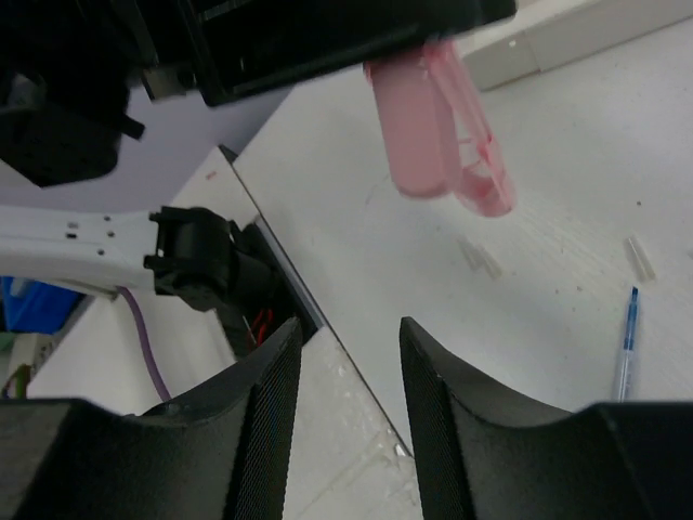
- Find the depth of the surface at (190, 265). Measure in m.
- Somewhere near 0.382 m.
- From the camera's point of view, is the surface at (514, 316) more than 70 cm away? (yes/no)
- No.
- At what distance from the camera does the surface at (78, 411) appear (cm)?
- I'd say 3.6 cm.
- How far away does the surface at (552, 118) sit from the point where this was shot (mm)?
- Looks like 371 mm.
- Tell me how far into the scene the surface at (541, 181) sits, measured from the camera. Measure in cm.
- 35.8 cm, roughly.
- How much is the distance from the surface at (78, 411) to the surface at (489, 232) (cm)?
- Roughly 36.5 cm in a straight line.
